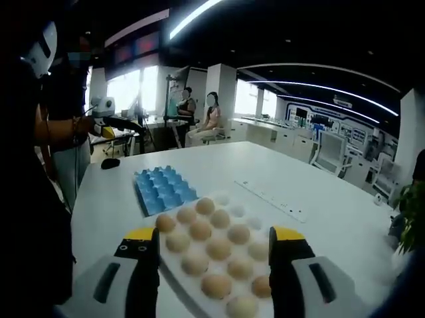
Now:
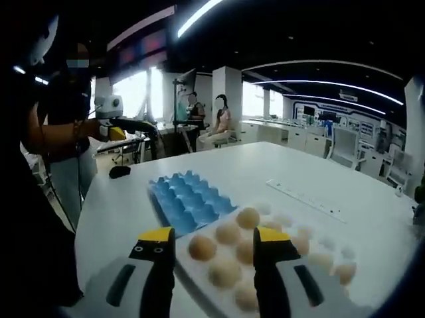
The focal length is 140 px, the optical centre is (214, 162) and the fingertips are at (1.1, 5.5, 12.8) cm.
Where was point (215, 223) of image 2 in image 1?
[179, 207]
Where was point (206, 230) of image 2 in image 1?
[171, 212]
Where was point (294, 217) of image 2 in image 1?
[248, 211]
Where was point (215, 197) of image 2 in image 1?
[185, 188]
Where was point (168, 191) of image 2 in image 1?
[148, 182]
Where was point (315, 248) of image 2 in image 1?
[256, 239]
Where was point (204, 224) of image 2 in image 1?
[170, 207]
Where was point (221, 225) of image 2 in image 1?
[182, 209]
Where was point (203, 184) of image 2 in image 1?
[177, 177]
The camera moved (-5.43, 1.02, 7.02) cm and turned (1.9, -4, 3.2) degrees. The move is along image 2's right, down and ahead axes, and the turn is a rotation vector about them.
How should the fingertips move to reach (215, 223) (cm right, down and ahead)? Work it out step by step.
Match in image 1: (179, 207)
Lens distortion: too large to triangulate
Estimated depth ≈ 23.0 cm
Right of the camera ≈ 0.2 cm
Down from the camera ≈ 10.8 cm
Offset = (right, down, depth) − fingertips = (0.2, 10.8, 23.0) − (1.1, 5.5, 12.8) = (-0.9, 5.3, 10.2) cm
Is that point where the fingertips would close? no
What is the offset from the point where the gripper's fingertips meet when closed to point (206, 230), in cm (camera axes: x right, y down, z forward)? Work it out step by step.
Match in image 1: (171, 212)
Lens distortion: too large to triangulate
Estimated depth ≈ 21.4 cm
Right of the camera ≈ -1.2 cm
Down from the camera ≈ 11.3 cm
Offset = (right, down, depth) − fingertips = (-1.2, 11.3, 21.4) − (1.1, 5.5, 12.8) = (-2.3, 5.8, 8.6) cm
Is that point where the fingertips would close? no
